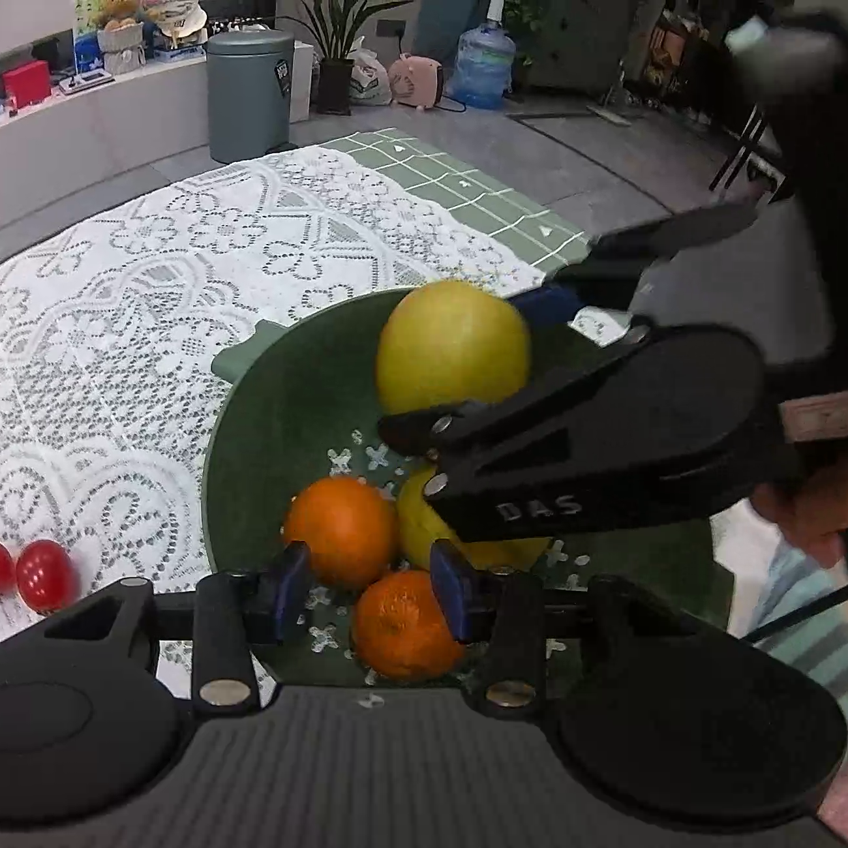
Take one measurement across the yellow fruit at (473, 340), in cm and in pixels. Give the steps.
Real size ~ 5.9 cm
Endpoints: (378, 352), (529, 334)
Size in the image = sqrt((529 - 378)**2 + (352 - 334)**2) = 152 px
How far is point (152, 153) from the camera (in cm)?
121.4
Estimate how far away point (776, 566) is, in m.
0.246
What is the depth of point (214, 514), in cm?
14.6
